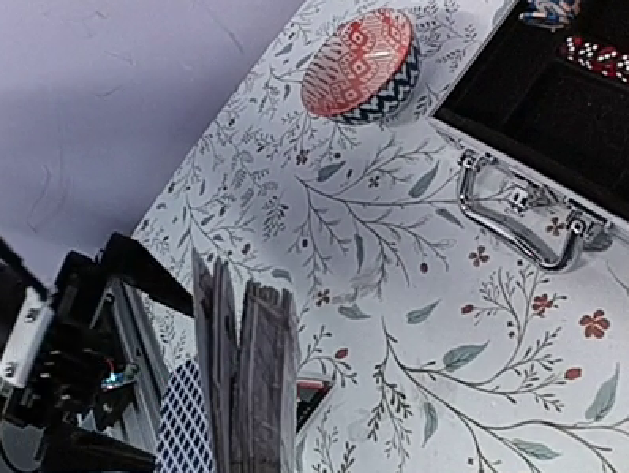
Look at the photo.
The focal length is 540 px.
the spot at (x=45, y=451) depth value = 24.5 cm.
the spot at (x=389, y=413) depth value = 32.9 cm.
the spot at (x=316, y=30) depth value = 62.4 cm.
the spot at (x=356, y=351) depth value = 37.1 cm.
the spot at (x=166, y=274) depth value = 28.5 cm.
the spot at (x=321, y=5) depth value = 65.1 cm.
